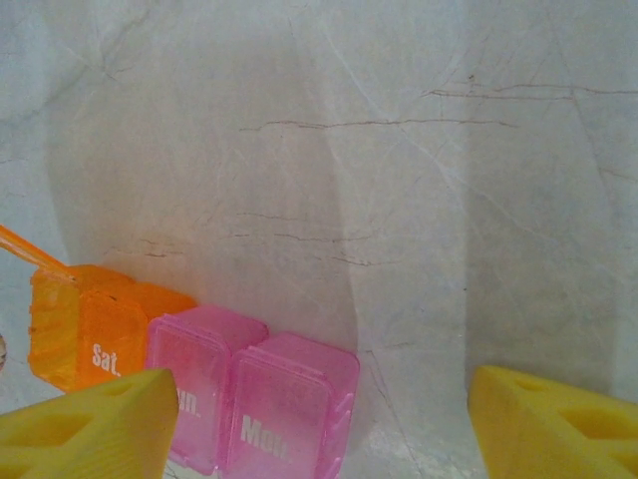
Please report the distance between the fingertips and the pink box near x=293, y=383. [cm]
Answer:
0.7
